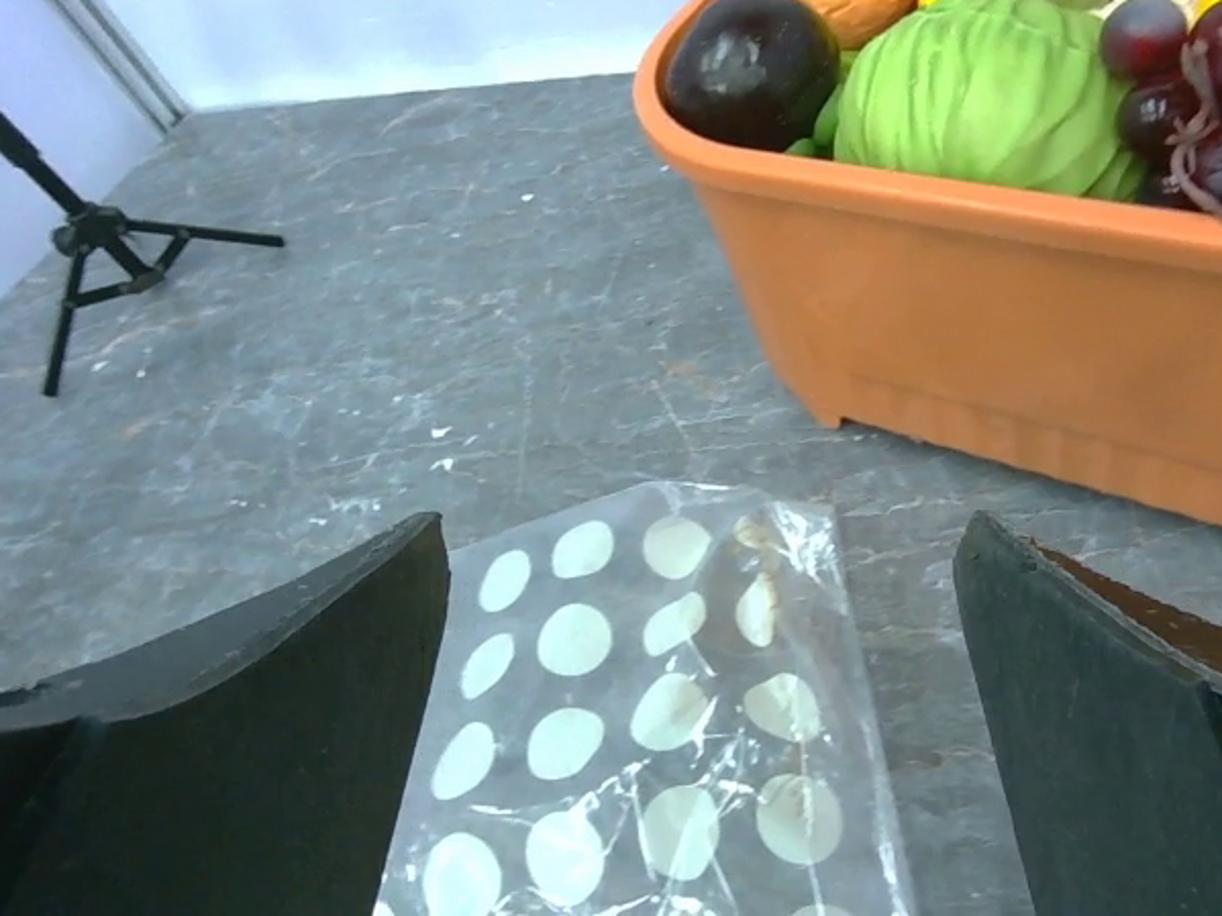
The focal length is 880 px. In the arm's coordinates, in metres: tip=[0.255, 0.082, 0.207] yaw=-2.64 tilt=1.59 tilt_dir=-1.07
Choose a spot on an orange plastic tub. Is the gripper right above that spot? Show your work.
Orange plastic tub: pixel (1023, 325)
Spot straight below the gripper: (858, 840)
Offset right in the image ≈ 0.078 m
Offset up in the image ≈ 0.113 m
Image right, in the arm's axes = (cos(yaw), sin(yaw)) = (cos(-2.64), sin(-2.64)) = (-0.877, -0.481)
Image up, in the arm's axes = (-sin(yaw), cos(yaw)) = (0.481, -0.877)
Move = offset right * image right + offset up * image up = 0.078 * (-0.877, -0.481) + 0.113 * (0.481, -0.877) = (-0.014, -0.137) m
New position = tip + move = (0.255, 0.082) + (-0.014, -0.137) = (0.241, -0.055) m
Distance to move = sqrt((-0.014)^2 + (-0.137)^2) = 0.138 m
Lined up (within 0.02 m)? 0.138 >= 0.02, so no
